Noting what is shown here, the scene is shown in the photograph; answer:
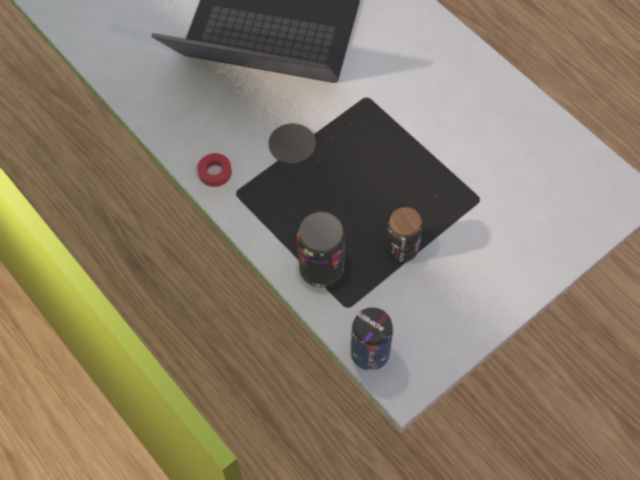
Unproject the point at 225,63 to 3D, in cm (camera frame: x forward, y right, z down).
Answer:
(201.4, -19.4, -36.2)

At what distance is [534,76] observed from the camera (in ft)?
9.364

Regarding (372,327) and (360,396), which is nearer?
(372,327)

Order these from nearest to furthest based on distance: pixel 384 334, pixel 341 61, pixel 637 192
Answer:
pixel 384 334 → pixel 637 192 → pixel 341 61

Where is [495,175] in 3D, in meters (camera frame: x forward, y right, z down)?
(1.885, 0.337, -0.124)

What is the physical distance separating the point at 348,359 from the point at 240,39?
732 millimetres

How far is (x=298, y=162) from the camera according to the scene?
1.899 meters

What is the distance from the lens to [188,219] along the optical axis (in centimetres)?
264.0

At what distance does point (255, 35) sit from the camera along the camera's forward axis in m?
2.034

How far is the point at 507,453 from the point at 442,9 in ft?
3.427

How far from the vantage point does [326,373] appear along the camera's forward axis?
7.979 ft

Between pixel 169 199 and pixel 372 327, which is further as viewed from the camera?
pixel 169 199

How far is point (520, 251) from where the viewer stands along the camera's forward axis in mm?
1808

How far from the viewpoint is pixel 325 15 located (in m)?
2.058

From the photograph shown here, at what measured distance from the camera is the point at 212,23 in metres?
2.049

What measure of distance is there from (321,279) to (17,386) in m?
1.054

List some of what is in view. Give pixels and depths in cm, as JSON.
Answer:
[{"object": "jar", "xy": [371, 338], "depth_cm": 159.3}]

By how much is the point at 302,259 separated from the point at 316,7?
2.090 feet
